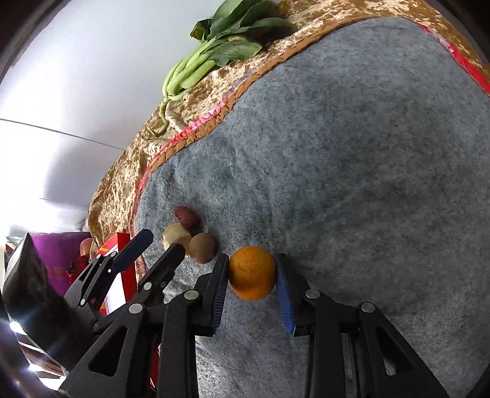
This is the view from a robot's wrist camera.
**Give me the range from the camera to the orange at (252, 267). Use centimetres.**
10.2 centimetres

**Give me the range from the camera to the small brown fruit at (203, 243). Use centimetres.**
15.0 centimetres

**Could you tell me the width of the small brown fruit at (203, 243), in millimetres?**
23 millimetres

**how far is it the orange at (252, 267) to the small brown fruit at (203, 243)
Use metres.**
0.063 metres

